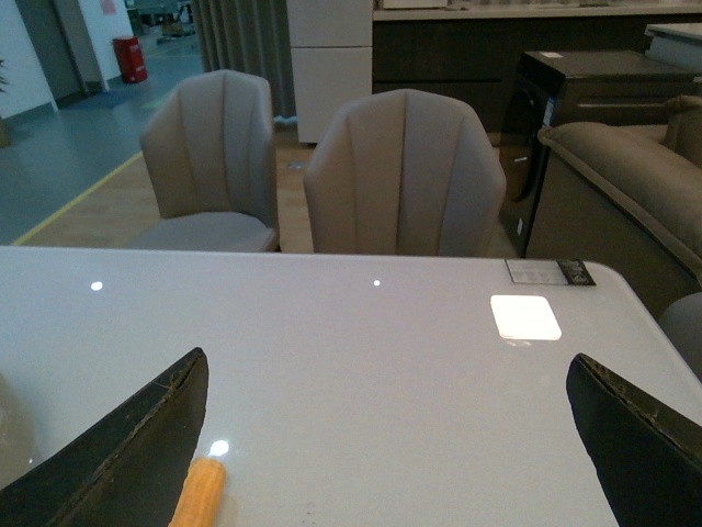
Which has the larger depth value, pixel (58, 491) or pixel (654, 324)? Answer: The farther one is pixel (654, 324).
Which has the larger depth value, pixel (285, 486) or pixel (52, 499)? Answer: The farther one is pixel (285, 486).
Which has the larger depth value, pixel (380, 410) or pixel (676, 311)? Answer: The farther one is pixel (676, 311).
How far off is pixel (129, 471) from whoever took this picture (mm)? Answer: 70 mm or so.
